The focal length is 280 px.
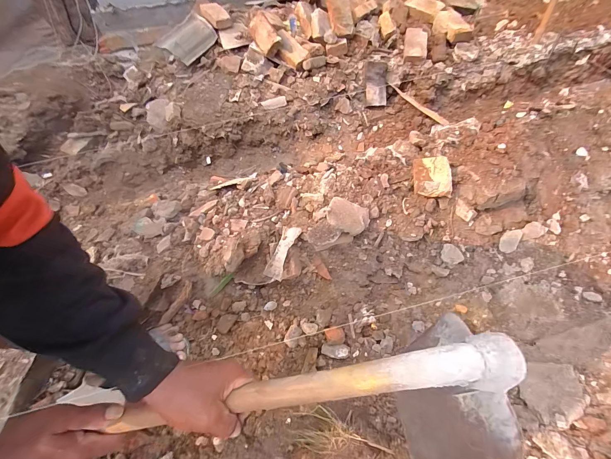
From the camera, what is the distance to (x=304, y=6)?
1.685m

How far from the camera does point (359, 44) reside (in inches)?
63.62

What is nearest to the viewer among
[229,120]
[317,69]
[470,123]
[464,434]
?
[464,434]

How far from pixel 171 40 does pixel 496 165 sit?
175.4cm

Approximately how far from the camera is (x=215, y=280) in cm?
83.0

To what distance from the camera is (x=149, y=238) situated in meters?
0.914

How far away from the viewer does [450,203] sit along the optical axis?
3.001 feet

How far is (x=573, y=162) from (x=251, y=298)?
1.121 meters

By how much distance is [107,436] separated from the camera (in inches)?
12.94

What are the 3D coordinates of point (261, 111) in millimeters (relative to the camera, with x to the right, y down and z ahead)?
(-228, -610, 1437)

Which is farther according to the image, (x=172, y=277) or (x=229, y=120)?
(x=229, y=120)

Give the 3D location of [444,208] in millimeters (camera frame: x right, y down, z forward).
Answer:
(459, -70, 917)

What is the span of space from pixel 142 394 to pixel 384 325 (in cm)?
70.2

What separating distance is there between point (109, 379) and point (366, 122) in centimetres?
152.4

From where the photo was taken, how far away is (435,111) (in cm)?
156.3

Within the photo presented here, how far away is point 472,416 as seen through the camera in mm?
366

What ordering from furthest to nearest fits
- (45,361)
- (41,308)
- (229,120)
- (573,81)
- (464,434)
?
(573,81) → (229,120) → (45,361) → (464,434) → (41,308)

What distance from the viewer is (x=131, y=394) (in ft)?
0.959

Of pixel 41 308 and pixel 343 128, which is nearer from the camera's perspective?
pixel 41 308

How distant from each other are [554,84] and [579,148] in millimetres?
1157

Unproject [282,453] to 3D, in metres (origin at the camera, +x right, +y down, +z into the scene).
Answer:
(-0.051, 0.508, 0.631)

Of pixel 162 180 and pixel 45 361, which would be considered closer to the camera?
pixel 45 361

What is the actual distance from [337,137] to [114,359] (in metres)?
1.413
